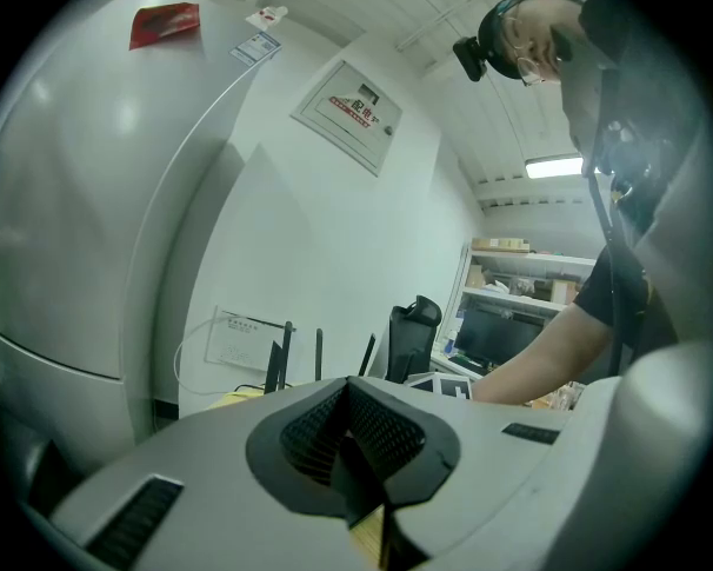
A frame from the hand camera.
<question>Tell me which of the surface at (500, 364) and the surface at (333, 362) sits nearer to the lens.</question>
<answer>The surface at (333, 362)</answer>
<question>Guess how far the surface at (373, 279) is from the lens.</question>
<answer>About 0.87 m</answer>
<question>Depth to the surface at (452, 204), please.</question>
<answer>About 1.63 m</answer>
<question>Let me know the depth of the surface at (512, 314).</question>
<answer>About 1.72 m</answer>
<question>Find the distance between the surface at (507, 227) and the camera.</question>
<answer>About 1.99 m</answer>
